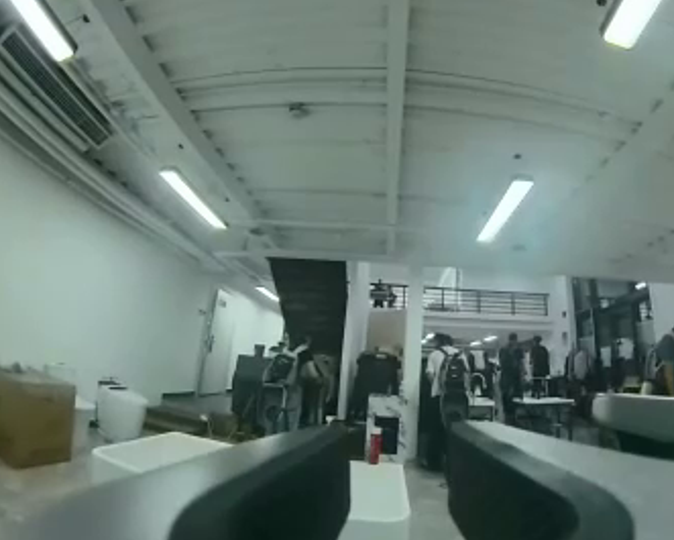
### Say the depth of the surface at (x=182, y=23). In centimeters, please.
159.0 cm.

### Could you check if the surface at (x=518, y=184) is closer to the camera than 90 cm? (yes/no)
No.

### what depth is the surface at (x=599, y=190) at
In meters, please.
2.331 m.

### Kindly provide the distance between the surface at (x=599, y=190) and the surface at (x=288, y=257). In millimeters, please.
4284 mm.

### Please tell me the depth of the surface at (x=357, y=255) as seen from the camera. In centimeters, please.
447.1 cm.

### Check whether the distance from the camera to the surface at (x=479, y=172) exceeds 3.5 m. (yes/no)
No.

